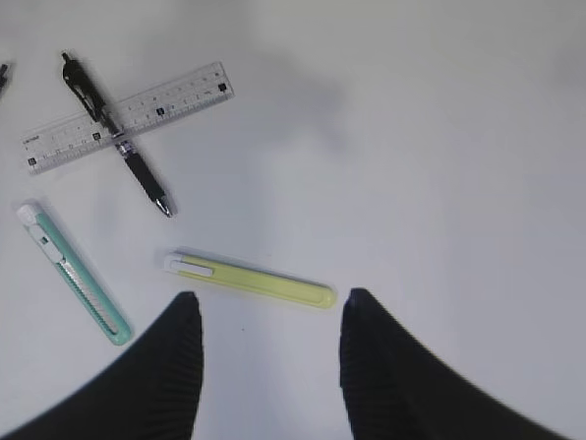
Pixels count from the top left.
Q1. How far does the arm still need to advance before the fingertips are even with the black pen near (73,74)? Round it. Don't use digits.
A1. twenty-seven centimetres

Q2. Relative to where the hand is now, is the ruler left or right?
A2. left

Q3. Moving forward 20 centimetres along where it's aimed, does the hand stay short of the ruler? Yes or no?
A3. yes

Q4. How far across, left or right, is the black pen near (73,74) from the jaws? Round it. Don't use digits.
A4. left: fourteen centimetres

